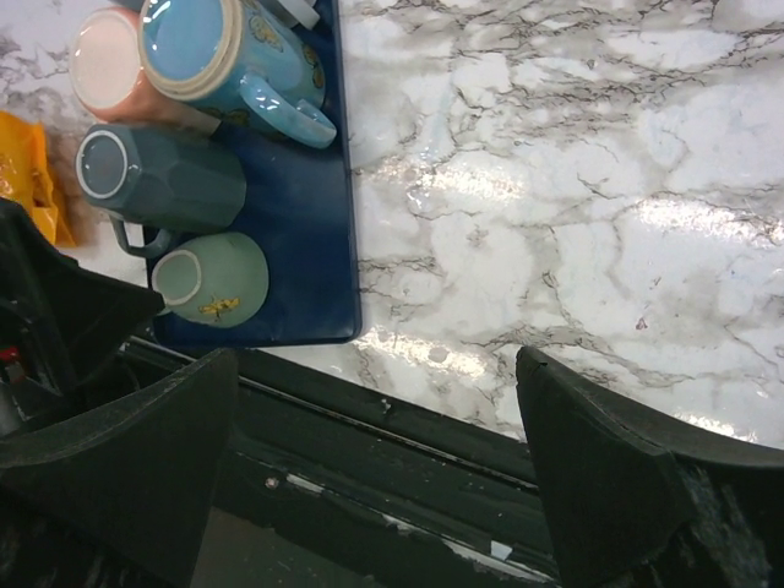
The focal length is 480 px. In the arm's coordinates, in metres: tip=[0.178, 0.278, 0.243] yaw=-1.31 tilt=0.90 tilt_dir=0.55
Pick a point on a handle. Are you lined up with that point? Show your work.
Handle: at (300, 121)
Going straight down, the gripper lands at: (490, 314)
Gap right in the picture ≈ -0.113 m
Gap up in the picture ≈ 0.134 m
Picture right, in the arm's axes = (cos(yaw), sin(yaw)) = (cos(-1.31), sin(-1.31)) = (0.258, -0.966)
Picture up, in the arm's axes = (-sin(yaw), cos(yaw)) = (0.966, 0.258)
Move = gap right * picture right + gap up * picture up = -0.113 * (0.258, -0.966) + 0.134 * (0.966, 0.258) = (0.100, 0.144) m
New position = tip + move = (0.178, 0.278) + (0.100, 0.144) = (0.278, 0.422) m
Length of the move = sqrt(0.100^2 + 0.144^2) = 0.175 m
Lined up (within 0.02 m)? 0.175 >= 0.02, so no
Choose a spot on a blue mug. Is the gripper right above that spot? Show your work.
Blue mug: at (224, 58)
Going straight down, the gripper lands at: (490, 314)
Gap right in the picture ≈ -0.141 m
Gap up in the picture ≈ 0.164 m
Picture right, in the arm's axes = (cos(yaw), sin(yaw)) = (cos(-1.31), sin(-1.31)) = (0.258, -0.966)
Picture up, in the arm's axes = (-sin(yaw), cos(yaw)) = (0.966, 0.258)
Move = gap right * picture right + gap up * picture up = -0.141 * (0.258, -0.966) + 0.164 * (0.966, 0.258) = (0.122, 0.179) m
New position = tip + move = (0.178, 0.278) + (0.122, 0.179) = (0.300, 0.457) m
Length of the move = sqrt(0.122^2 + 0.179^2) = 0.217 m
Lined up (within 0.02 m)? 0.217 >= 0.02, so no
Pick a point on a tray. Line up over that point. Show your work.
Tray: at (298, 213)
Going straight down, the gripper lands at: (490, 314)
Gap right in the picture ≈ -0.159 m
Gap up in the picture ≈ 0.085 m
Picture right, in the arm's axes = (cos(yaw), sin(yaw)) = (cos(-1.31), sin(-1.31)) = (0.258, -0.966)
Picture up, in the arm's axes = (-sin(yaw), cos(yaw)) = (0.966, 0.258)
Move = gap right * picture right + gap up * picture up = -0.159 * (0.258, -0.966) + 0.085 * (0.966, 0.258) = (0.041, 0.176) m
New position = tip + move = (0.178, 0.278) + (0.041, 0.176) = (0.219, 0.454) m
Length of the move = sqrt(0.041^2 + 0.176^2) = 0.181 m
Lined up already (within 0.02 m)? 0.181 >= 0.02, so no
